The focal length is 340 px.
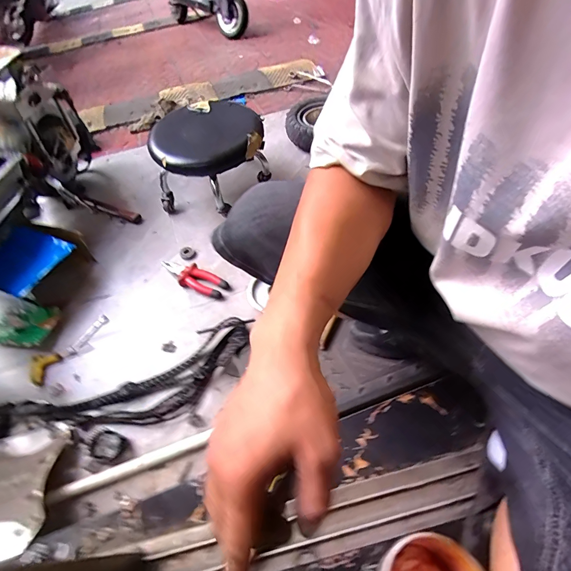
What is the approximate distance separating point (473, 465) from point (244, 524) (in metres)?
0.47

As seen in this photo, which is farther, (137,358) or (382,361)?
(137,358)

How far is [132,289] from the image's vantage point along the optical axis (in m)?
0.89

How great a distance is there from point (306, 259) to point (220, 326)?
20.69 inches

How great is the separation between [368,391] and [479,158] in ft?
1.61

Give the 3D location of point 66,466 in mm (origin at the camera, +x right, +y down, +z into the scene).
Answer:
(-410, 338, 643)

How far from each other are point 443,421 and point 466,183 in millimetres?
486

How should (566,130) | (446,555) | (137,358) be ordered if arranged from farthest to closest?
(137,358), (446,555), (566,130)

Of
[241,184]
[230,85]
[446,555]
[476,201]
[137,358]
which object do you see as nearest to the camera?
[476,201]

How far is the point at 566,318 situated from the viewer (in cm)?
20.8

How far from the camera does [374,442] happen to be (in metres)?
0.57

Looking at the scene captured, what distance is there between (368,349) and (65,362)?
681 millimetres

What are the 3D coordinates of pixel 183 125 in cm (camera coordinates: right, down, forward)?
(-28.7, -45.1, 97.0)

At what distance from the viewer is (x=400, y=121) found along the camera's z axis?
275 mm

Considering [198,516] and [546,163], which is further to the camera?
[198,516]

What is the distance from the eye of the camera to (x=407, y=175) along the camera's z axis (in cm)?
31.5

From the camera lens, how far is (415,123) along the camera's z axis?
0.860ft

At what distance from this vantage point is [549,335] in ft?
0.72

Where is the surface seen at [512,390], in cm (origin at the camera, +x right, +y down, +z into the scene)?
(22.1, 10.2, 33.4)

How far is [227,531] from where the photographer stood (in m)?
0.23

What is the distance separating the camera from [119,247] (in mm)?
980

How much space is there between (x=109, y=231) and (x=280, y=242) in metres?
0.81

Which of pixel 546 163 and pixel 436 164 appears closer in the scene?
pixel 546 163
